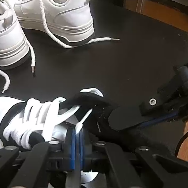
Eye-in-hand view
Q: Tell me how far into the scene the black-and-white sneaker seen at [12, 118] sits, measured from the camera. A rough figure will do.
A: About 0.20 metres.
Q: What's the distance from my viewpoint to the dark table seen at [130, 62]? A rough figure will do.
A: Roughly 0.41 metres.
Q: In the actual world, the black-and-white sneaker seen at [12, 118] is how far from the surface at [35, 84]? A rough figure will do.
A: Looks like 0.16 metres.
Q: How far apart, point to point, are the dark table seen at [130, 62] and the surface at [23, 70]? A rough figure will do.
A: I'd say 0.22 metres.
Q: Could you estimate how far the white shoes seen at [34, 15] is from the camera? A rough figure will do.
A: Maybe 0.40 metres.
Q: Compare the surface at [183, 57] with the surface at [82, 82]: which one is closer to the camera?
A: Should be the surface at [82, 82].
Q: What depth would a depth sensor at the camera report for the surface at [35, 84]? A rough figure will do.
A: Approximately 0.36 metres.
Q: I'd like the distance from the camera to the surface at [177, 9]. A rough figure will do.
A: That's 2.23 metres.
